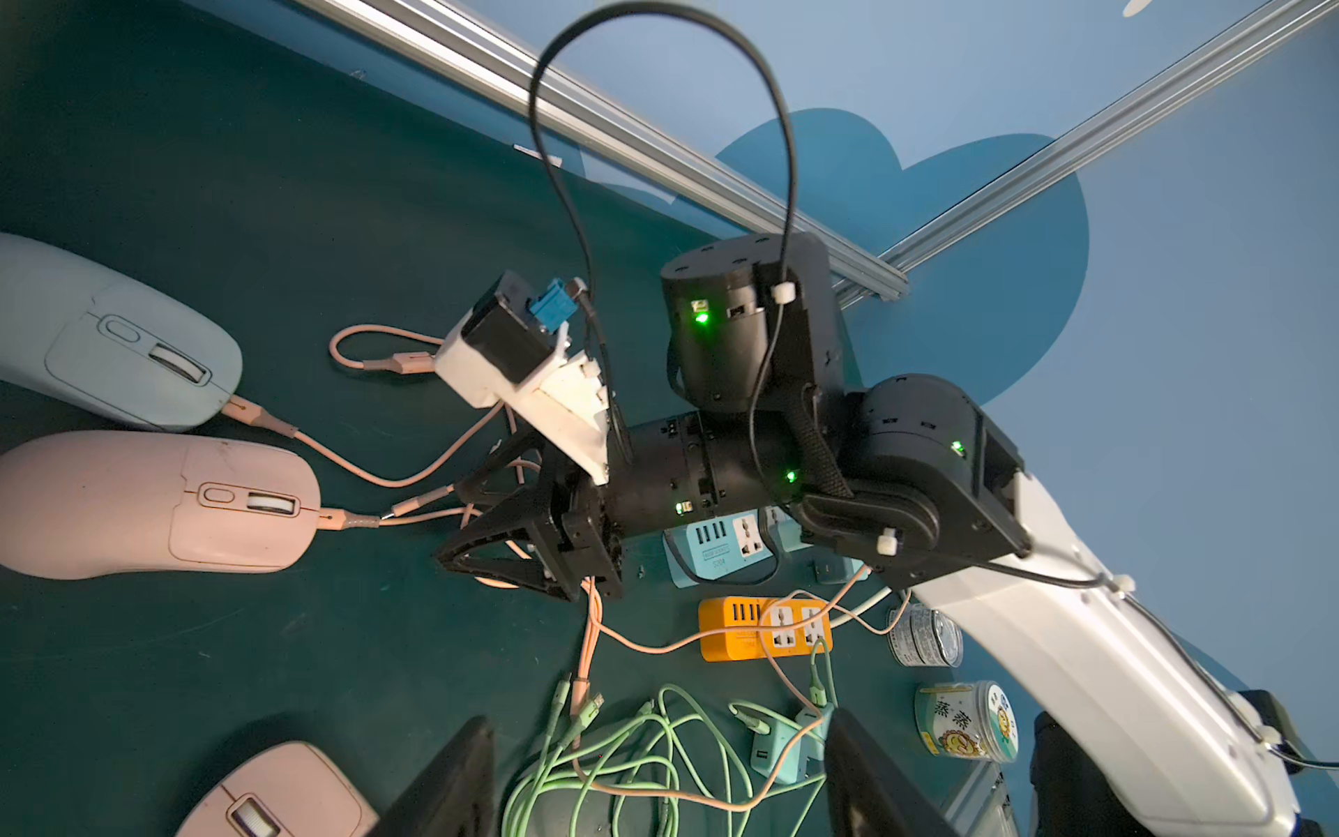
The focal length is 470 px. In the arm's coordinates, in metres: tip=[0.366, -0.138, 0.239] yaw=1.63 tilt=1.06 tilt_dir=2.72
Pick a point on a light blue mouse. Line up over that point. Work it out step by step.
Light blue mouse: at (109, 340)
Spot straight below the gripper: (397, 691)
Offset right in the picture ≈ -0.146 m
Offset up in the picture ≈ 0.134 m
Picture right, in the arm's axes = (cos(yaw), sin(yaw)) = (cos(1.63), sin(1.63)) = (-0.059, 0.998)
Picture up, in the arm's axes = (-sin(yaw), cos(yaw)) = (-0.998, -0.059)
Move = offset right × picture right + offset up × picture up = -0.146 × (-0.059, 0.998) + 0.134 × (-0.998, -0.059) = (-0.125, -0.154) m
New position = tip + move = (0.366, -0.138) + (-0.125, -0.154) = (0.241, -0.292) m
Distance to move = √((-0.125)² + (-0.154)²) = 0.198 m
Lined up before the move (within 0.02 m)? 0.198 ≥ 0.02, so no
